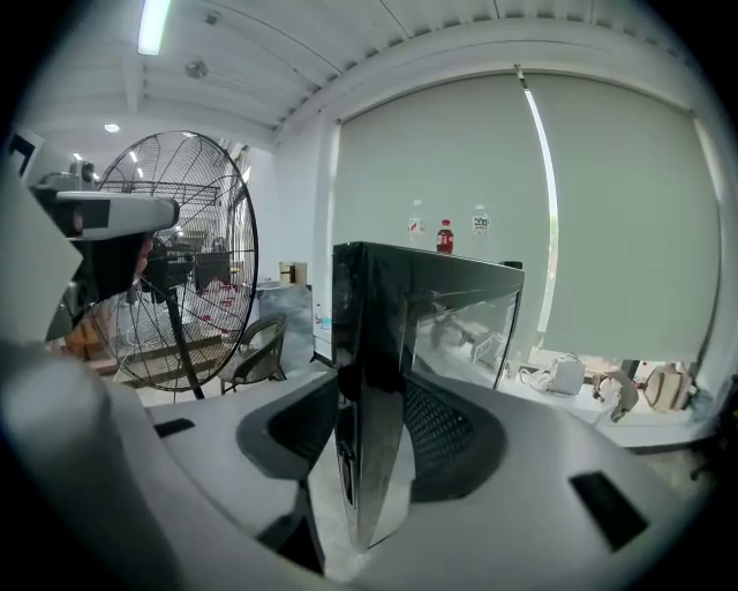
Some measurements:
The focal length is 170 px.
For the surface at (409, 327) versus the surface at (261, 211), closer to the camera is the surface at (409, 327).
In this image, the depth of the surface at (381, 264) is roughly 0.3 ft.
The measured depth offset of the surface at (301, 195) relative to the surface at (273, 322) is 1.4 ft.
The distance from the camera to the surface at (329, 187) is 5.1 ft.
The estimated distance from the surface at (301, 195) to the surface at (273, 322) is 4.2 ft.
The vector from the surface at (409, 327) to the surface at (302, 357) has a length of 5.8 ft.
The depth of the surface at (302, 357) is 5.2 ft.
